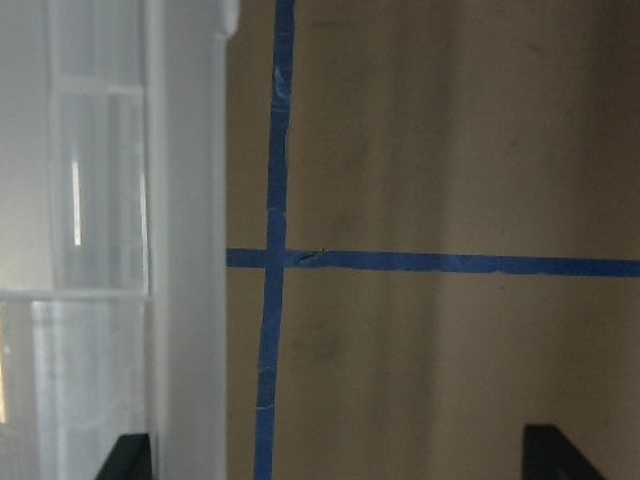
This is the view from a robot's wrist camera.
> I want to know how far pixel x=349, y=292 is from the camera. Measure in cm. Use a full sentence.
The distance from the camera to pixel x=349, y=292 comes out to 32.5cm.
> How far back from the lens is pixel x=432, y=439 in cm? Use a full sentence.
Seen from the camera, pixel x=432, y=439 lies at a depth of 35.0cm.
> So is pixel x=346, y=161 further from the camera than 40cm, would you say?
no
